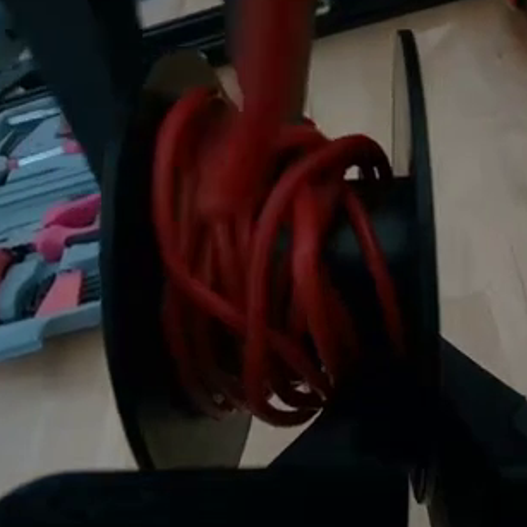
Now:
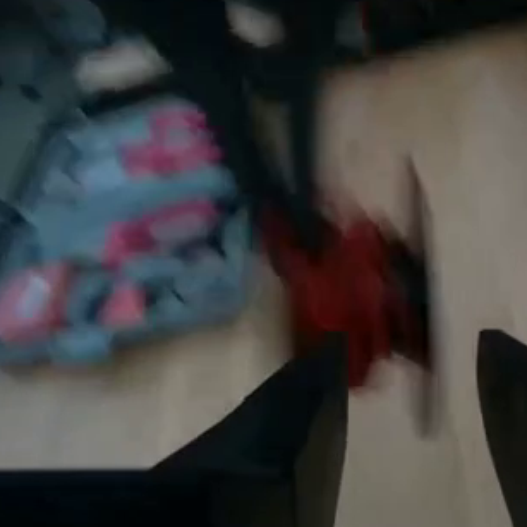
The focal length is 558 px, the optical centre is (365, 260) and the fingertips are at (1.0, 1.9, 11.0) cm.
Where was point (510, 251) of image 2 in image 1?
[484, 227]
